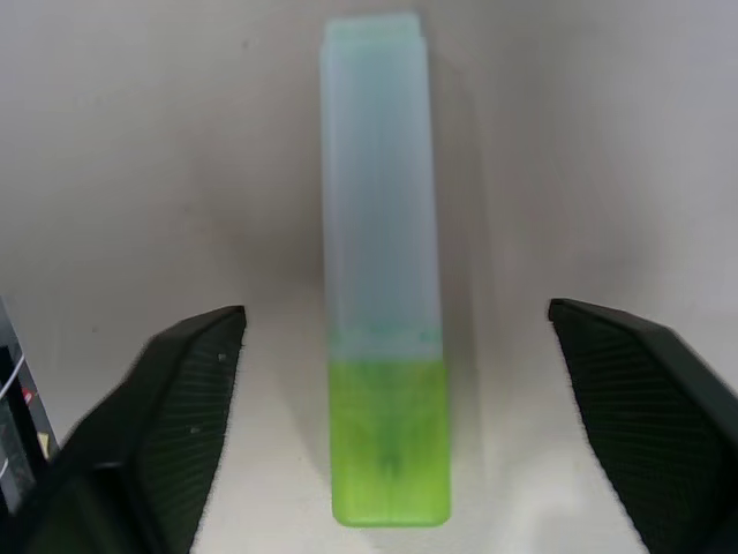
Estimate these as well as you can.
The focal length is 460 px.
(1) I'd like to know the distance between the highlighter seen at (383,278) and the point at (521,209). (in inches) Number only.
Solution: 1.5
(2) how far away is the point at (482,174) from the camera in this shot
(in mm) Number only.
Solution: 106
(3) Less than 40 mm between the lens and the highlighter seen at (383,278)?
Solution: nope
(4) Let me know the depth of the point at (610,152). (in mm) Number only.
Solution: 106
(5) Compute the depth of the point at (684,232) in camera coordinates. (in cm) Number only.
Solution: 10.4
